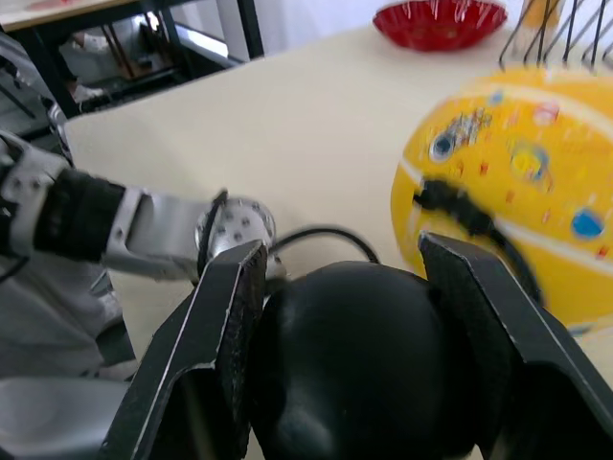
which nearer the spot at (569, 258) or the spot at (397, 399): the spot at (397, 399)
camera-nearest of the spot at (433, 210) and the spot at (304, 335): the spot at (304, 335)
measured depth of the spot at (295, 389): 65 millimetres
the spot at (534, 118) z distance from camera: 186 millimetres
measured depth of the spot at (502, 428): 61 millimetres
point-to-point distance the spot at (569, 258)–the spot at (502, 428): 155 millimetres
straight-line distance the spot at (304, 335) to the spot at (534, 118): 179 millimetres
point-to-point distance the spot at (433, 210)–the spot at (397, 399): 143 millimetres
